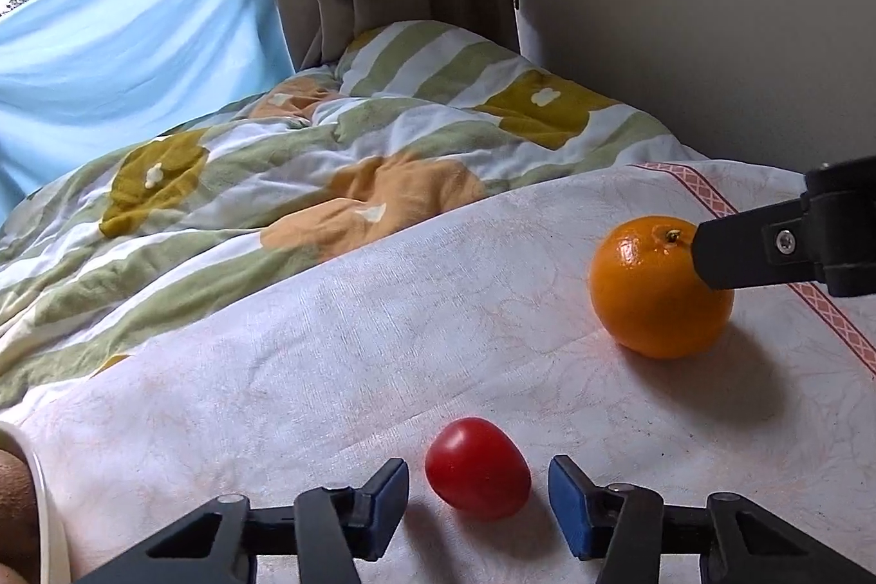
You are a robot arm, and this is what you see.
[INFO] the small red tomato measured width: 3.6 cm
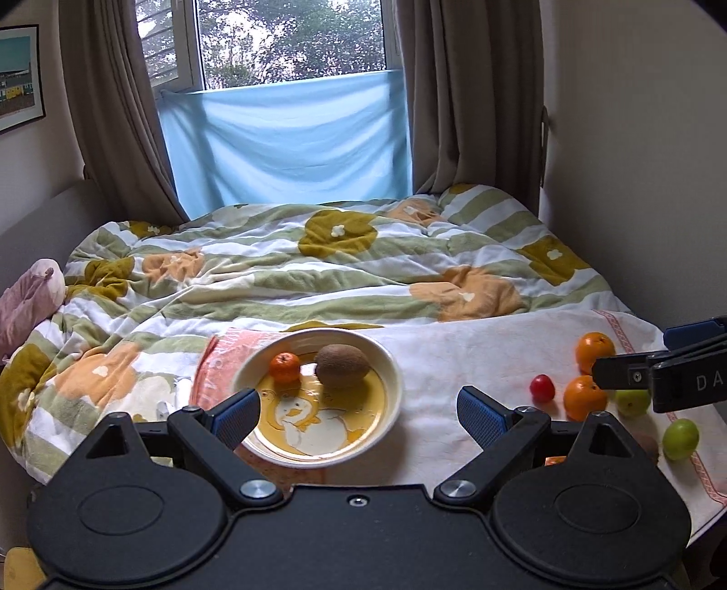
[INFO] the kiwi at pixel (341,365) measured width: 6.1 cm
